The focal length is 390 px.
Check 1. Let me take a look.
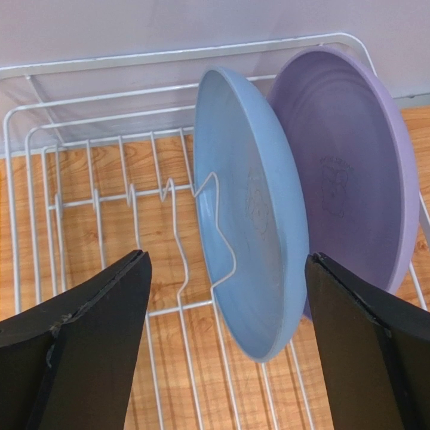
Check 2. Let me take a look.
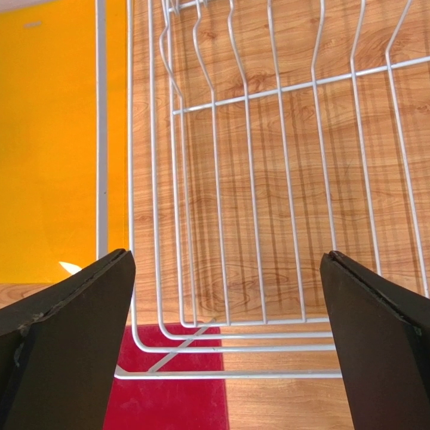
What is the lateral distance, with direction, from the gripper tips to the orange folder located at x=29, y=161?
left: 8.5 inches
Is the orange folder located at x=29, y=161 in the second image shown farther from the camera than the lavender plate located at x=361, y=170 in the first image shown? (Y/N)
Y
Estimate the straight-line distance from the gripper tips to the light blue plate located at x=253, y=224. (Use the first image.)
4.4 inches
